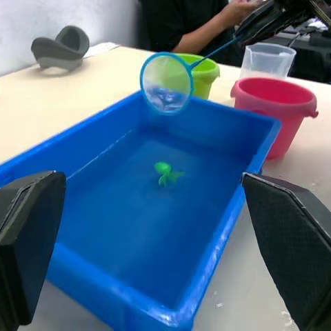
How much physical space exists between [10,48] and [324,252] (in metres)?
0.808

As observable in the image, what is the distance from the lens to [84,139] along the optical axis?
1.053 ft

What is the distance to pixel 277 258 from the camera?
0.267 feet

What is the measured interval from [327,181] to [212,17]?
3.107ft

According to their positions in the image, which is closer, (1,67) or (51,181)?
(51,181)

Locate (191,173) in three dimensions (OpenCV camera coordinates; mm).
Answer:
(33, 10, 359)

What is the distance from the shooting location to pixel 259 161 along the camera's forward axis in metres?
0.271

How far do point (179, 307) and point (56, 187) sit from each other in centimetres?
9.7

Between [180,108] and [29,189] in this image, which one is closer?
[29,189]

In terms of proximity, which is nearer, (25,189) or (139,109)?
(25,189)

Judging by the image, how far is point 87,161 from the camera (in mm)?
336

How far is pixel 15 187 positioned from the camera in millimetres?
72

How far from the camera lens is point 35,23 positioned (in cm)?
71.0

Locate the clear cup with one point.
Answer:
(266, 61)

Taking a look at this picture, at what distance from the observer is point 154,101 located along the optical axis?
365mm

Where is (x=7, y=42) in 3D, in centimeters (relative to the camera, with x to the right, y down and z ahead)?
(-40.1, -31.2, 65.1)

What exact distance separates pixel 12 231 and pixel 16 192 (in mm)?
15

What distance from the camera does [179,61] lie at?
329mm
